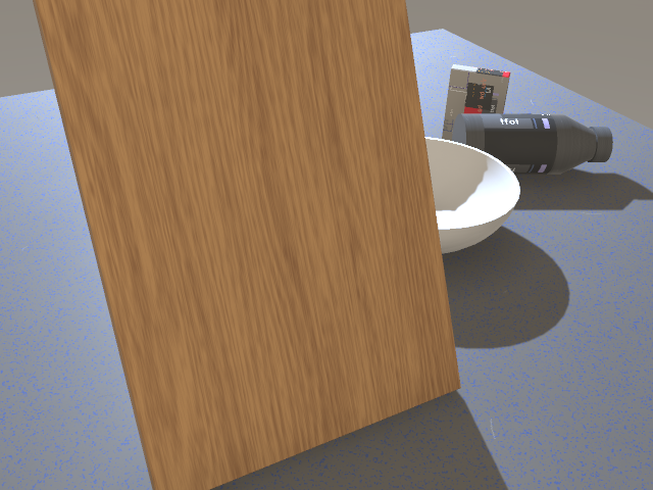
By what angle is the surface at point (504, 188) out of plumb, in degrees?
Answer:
21 degrees
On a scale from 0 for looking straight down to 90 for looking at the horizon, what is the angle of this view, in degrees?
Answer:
56 degrees
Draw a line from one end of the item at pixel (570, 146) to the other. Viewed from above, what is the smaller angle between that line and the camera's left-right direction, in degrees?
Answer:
3 degrees
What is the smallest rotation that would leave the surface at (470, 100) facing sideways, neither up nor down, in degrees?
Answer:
0 degrees
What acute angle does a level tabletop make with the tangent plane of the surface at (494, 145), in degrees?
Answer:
67 degrees
